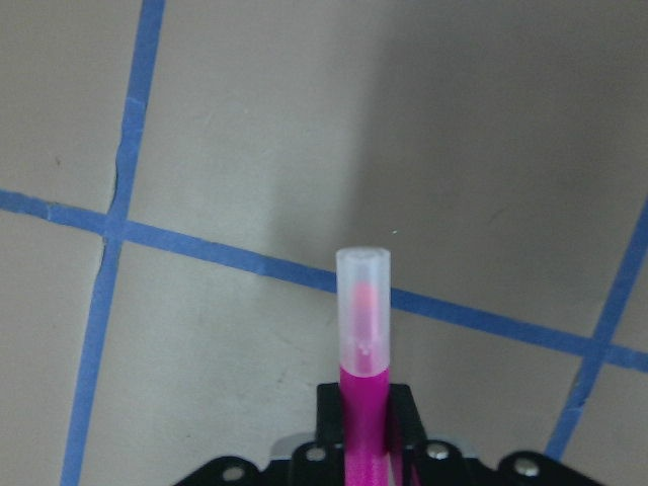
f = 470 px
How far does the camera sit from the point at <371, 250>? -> around 15.0 cm
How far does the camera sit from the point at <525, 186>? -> around 21.6 cm
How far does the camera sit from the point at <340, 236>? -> around 22.2 cm
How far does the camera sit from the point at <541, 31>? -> around 20.2 cm
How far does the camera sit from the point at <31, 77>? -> around 21.0 cm
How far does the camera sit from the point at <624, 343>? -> around 23.1 cm
